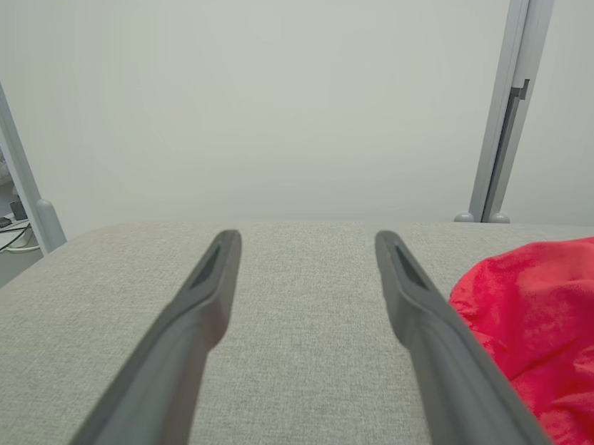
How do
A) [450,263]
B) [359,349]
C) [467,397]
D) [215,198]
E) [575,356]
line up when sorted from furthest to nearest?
[215,198] > [450,263] > [359,349] > [575,356] > [467,397]

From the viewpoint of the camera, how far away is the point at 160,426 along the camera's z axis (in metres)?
0.06

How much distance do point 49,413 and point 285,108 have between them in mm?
582

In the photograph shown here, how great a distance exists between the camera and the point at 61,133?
0.80 m

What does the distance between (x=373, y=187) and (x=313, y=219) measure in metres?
0.15

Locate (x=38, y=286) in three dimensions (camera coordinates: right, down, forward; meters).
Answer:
(-0.263, 0.065, 0.368)

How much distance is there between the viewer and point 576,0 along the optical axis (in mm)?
511

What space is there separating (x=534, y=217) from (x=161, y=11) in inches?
32.83

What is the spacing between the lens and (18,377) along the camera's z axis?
0.840 feet

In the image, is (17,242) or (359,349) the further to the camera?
(17,242)

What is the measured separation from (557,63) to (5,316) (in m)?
0.83

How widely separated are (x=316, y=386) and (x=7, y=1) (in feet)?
2.96

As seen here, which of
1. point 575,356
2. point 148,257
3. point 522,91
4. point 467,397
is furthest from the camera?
point 522,91

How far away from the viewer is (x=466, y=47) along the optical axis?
572mm

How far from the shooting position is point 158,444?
0.183 ft

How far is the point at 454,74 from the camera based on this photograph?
59.5 centimetres

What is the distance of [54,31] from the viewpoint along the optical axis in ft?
2.25

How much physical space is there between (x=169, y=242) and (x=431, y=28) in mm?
538

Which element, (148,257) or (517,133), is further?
(517,133)

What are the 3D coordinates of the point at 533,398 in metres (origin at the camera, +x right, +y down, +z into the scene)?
(0.135, 0.101, 0.189)

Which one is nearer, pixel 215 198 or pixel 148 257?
pixel 148 257

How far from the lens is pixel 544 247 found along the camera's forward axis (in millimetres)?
226

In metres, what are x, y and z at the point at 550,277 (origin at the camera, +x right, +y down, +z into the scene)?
(0.163, 0.035, 0.213)
